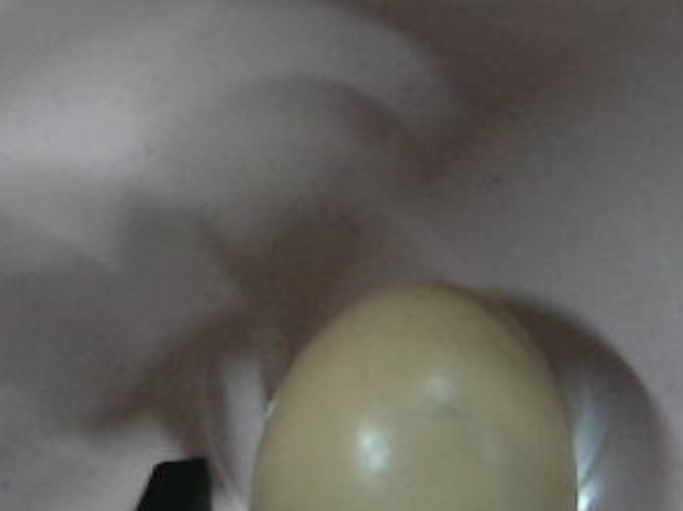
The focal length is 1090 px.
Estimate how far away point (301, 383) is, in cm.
13.4
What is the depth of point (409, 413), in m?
0.129
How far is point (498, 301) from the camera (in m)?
0.156
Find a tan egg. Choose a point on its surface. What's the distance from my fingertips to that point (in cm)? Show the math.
Where the fingertips would meet: pixel (482, 501), depth ≈ 16.0 cm
Tan egg: pixel (416, 460), depth ≈ 12.8 cm
Forward = object depth − fingertip depth = 12.8 − 16.0 = -3.2 cm
Right of the fingertips ≈ -1.0 cm
Down from the fingertips ≈ -1.6 cm
Straight-line distance = √(forward² + right² + down²) = √((-3.2)² + (-1.0)² + (-1.6)²) = 3.7 cm
